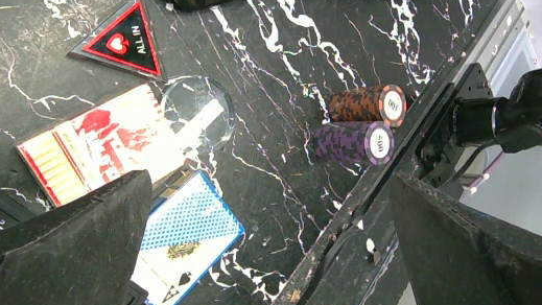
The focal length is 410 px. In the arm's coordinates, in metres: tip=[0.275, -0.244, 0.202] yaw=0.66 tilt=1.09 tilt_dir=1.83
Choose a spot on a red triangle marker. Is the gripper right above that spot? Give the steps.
Red triangle marker: pixel (121, 44)
Where the gripper would land: (118, 172)
Gap right in the picture ~ -0.005 m
Gap up in the picture ~ 0.091 m
Picture right, in the arm's axes = (cos(yaw), sin(yaw)) = (cos(0.66), sin(0.66)) = (0.790, 0.613)
Picture up, in the arm's axes = (-sin(yaw), cos(yaw)) = (-0.613, 0.790)
Move = gap right * picture right + gap up * picture up = -0.005 * (0.790, 0.613) + 0.091 * (-0.613, 0.790) = (-0.060, 0.069) m
Goal = tip + move = (0.275, -0.244) + (-0.060, 0.069) = (0.215, -0.175) m
Length of the move = sqrt((-0.060)**2 + 0.069**2) = 0.091 m
Lined up (within 0.02 m)? 0.091 >= 0.02, so no
